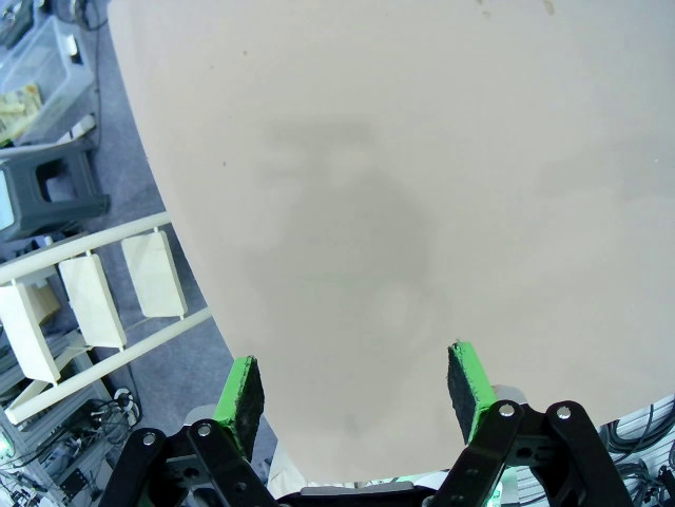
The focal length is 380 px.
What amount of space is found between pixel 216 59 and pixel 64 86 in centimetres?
135.5

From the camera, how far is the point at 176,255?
51.60 inches

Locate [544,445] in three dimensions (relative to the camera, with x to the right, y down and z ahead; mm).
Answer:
(59, 53, 88)

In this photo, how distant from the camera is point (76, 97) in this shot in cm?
121.5

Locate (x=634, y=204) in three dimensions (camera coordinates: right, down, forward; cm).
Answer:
(24.6, -4.5, 24.6)

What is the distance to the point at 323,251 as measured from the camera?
0.32 meters

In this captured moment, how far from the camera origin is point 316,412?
1.223 feet

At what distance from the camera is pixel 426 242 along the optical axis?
0.30 m

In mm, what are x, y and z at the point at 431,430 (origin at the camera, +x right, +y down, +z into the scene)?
(96, 173, 353)

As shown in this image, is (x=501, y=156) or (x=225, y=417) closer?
(x=225, y=417)

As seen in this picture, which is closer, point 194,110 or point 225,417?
point 225,417

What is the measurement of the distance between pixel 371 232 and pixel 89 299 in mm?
1116

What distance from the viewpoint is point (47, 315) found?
5.182 feet

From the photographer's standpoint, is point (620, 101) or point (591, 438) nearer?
point (591, 438)

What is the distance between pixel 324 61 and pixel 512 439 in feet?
0.90

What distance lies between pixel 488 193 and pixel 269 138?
0.584 feet

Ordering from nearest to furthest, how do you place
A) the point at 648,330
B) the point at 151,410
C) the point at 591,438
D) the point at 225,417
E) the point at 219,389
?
the point at 591,438
the point at 225,417
the point at 648,330
the point at 219,389
the point at 151,410

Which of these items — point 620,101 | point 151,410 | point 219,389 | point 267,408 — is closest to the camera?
point 620,101

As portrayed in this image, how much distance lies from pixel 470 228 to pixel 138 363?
171.7 cm

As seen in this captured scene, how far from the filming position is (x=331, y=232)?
30.9 cm

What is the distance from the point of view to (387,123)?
273 millimetres

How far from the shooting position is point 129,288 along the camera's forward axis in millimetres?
1405

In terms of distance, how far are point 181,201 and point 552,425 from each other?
329mm
